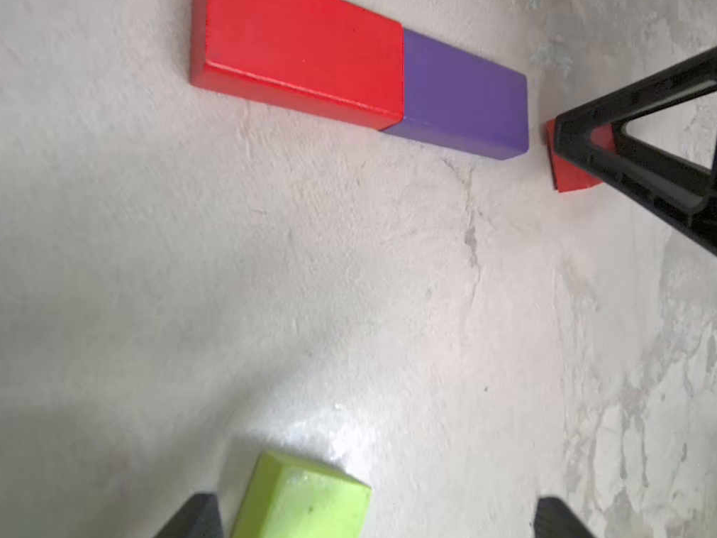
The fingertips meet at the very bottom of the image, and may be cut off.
Prompt: would 0.043 metres of forward travel leave the gripper short of the red block located at column 293, row 48
Response: yep

Prompt: Is the gripper currently to the right of the purple block located at column 463, row 96, so that it must move left?
Response: nope

Prompt: Distance from the end of the fingers to the lime green block located at column 302, row 513, please. A rough figure will do. Use a full sentence.
Response: Right now, the lime green block located at column 302, row 513 is 0.03 metres from the gripper tips.

Prompt: Relative to the gripper's current aim, how far over and up or down is the red block located at column 293, row 48? A rough figure will do. Use a full sentence.
Response: Aiming the tool tip at the red block located at column 293, row 48 without moving forward requires 0.02 metres to the left and 0.08 metres up.

